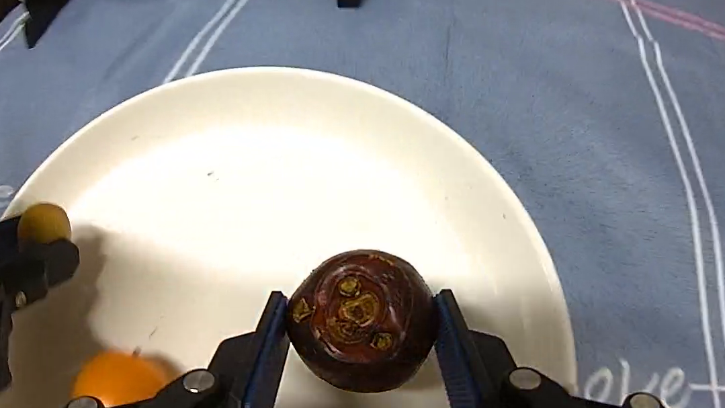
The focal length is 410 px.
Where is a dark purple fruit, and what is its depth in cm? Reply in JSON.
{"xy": [361, 320], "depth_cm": 10.3}
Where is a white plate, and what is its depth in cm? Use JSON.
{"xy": [269, 142], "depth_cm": 18.5}
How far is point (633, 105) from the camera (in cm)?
19.9
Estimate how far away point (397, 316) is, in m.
0.104
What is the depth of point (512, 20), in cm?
24.4
